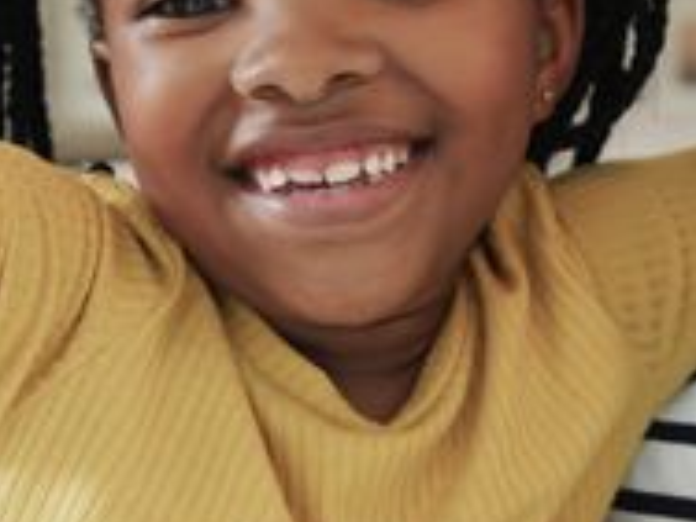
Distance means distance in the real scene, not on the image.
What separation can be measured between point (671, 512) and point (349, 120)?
1.12ft

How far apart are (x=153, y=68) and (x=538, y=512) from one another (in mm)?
278

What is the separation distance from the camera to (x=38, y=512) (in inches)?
35.4

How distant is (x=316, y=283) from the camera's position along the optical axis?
944 mm

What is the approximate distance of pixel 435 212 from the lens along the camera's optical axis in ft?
3.11

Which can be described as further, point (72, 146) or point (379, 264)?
point (72, 146)

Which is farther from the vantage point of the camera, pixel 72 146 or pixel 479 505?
pixel 72 146

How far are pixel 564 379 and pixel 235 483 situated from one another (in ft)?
0.58

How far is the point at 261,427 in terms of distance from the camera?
0.96 metres

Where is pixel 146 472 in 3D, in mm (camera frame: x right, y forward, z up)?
(-85, 904, -89)

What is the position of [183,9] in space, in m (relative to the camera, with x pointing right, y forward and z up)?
(-0.07, 0.94, 0.11)

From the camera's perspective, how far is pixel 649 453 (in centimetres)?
114

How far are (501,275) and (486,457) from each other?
4.1 inches

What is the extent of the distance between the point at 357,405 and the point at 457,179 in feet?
0.45

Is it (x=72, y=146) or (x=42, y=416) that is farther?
(x=72, y=146)

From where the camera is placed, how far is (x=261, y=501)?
3.03ft

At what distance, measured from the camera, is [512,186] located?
1039 millimetres

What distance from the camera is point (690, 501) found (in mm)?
1121

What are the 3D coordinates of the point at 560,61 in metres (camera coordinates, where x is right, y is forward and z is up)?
(0.11, 1.08, 0.10)

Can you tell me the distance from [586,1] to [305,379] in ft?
1.00

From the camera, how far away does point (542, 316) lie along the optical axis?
1.02 metres
